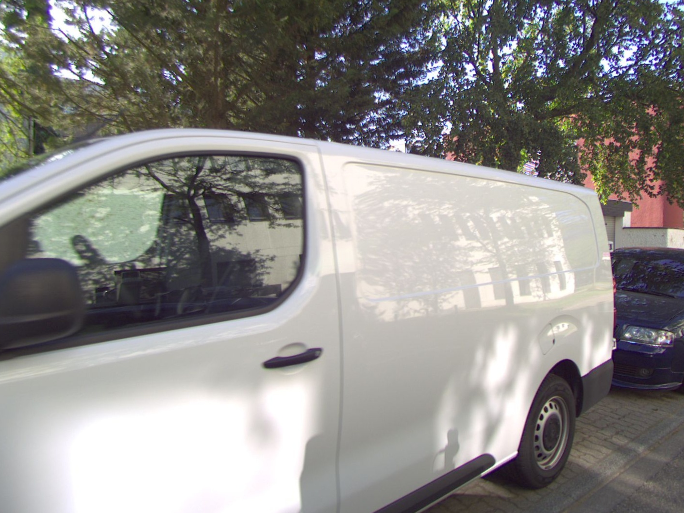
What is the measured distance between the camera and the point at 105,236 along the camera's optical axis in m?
1.41

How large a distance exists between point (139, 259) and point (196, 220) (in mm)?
258

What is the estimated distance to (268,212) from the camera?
1724mm

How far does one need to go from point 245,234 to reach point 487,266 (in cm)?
135

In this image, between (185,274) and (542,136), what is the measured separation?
270 inches

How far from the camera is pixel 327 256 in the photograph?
187cm

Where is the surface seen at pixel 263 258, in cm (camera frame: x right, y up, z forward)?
(-26, -1, 165)

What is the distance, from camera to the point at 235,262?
1.63 metres

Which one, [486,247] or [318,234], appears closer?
[318,234]

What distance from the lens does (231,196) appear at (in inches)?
62.6

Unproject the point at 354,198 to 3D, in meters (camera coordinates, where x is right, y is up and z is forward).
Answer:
(0.04, 0.20, 1.72)

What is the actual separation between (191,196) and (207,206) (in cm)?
11

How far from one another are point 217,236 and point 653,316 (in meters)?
4.66

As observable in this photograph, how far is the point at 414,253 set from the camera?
2.13 metres

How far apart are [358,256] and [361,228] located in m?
0.26

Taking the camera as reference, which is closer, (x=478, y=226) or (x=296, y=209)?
(x=296, y=209)

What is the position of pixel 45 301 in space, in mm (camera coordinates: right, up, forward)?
(-1591, -231, 2672)

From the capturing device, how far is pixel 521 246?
2.70 meters

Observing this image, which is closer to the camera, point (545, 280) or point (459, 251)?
point (459, 251)

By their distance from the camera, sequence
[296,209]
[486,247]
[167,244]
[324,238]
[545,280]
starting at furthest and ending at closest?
[545,280]
[486,247]
[296,209]
[324,238]
[167,244]

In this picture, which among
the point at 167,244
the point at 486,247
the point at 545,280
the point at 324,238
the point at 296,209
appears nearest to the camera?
the point at 167,244

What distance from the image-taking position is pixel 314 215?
1774 millimetres

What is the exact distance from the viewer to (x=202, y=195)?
1526mm
